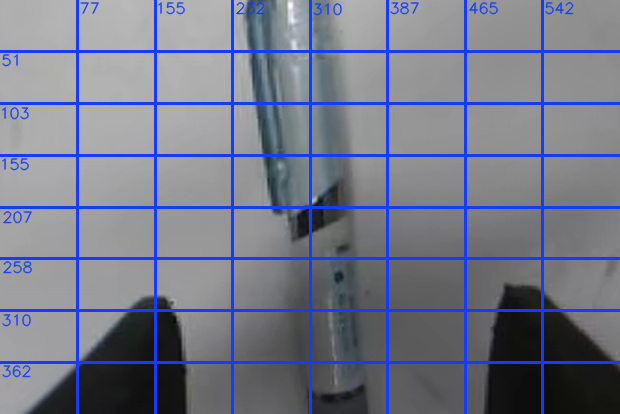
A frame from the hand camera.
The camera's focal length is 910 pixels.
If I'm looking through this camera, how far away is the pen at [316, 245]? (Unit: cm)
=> The pen at [316, 245] sits 16.3 cm from the camera.
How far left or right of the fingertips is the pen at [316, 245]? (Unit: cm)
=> Measured sideways from the fingers, the position of the pen at [316, 245] is 0.3 cm to the left.
